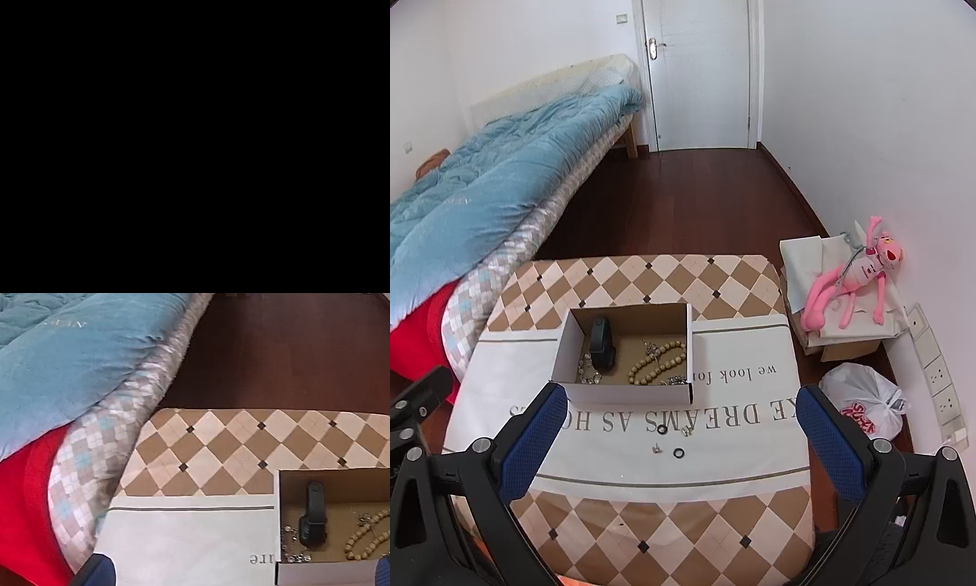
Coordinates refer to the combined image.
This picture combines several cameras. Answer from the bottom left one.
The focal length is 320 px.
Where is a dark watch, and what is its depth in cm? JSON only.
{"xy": [314, 519], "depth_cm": 36.0}
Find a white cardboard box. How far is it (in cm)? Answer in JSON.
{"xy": [324, 573], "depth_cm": 32.3}
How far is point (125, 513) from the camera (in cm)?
44.0
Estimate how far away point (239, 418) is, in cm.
55.3
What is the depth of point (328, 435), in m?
0.513
